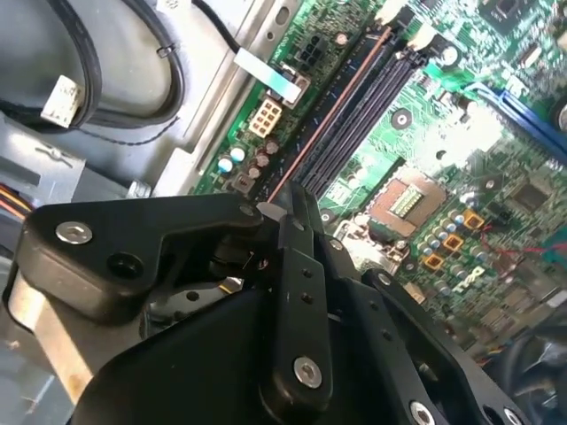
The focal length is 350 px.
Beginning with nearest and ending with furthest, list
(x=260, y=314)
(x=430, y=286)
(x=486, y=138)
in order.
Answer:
(x=260, y=314) < (x=486, y=138) < (x=430, y=286)

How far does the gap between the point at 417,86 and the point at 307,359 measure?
17.5cm

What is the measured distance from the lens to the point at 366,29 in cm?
17.4

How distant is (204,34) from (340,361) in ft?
0.599

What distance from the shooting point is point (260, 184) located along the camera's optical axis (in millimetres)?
207

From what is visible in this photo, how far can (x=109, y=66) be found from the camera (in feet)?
0.651

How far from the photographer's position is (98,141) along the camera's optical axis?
0.700 feet

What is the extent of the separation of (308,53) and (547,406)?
0.743ft

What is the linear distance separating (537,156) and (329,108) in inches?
5.58

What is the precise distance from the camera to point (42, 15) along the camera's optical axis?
185 mm

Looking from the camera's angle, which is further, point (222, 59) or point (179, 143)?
point (179, 143)

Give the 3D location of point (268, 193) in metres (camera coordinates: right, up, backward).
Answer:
(-0.008, 0.010, -0.194)

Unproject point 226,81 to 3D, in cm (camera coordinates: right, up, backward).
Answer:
(-3.3, 7.6, -20.2)

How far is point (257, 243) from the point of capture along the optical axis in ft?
0.360

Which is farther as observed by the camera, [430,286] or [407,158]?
[430,286]

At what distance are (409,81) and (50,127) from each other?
195 mm

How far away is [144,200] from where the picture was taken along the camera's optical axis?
0.090 m

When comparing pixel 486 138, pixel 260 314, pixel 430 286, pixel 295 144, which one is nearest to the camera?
pixel 260 314

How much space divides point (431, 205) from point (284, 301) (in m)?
0.177

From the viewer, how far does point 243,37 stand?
19.1cm

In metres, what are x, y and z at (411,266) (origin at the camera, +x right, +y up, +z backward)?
(0.092, -0.039, -0.249)

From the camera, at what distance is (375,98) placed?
18.9 centimetres
